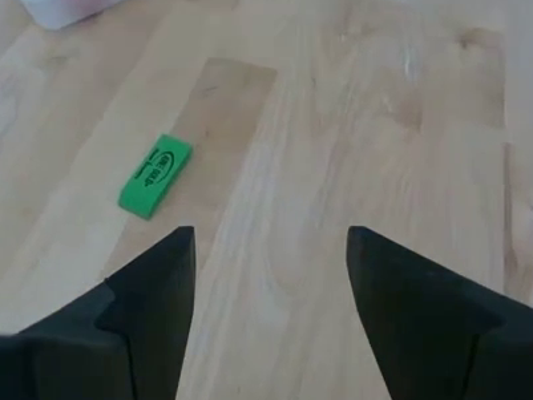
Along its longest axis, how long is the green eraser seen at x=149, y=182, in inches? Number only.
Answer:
1.9
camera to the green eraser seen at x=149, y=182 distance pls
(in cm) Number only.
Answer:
23.2
